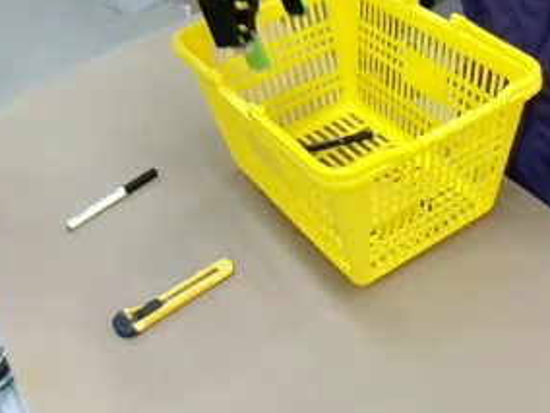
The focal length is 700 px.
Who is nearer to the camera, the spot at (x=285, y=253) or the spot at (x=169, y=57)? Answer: The spot at (x=285, y=253).
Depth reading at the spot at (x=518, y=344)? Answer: Around 24.8 inches.
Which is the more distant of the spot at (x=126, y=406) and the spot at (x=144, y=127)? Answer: The spot at (x=144, y=127).
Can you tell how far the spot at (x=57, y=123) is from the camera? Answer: Around 41.8 inches.
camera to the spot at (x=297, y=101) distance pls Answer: Around 35.6 inches.
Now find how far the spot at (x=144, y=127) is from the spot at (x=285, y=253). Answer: Around 13.7 inches.
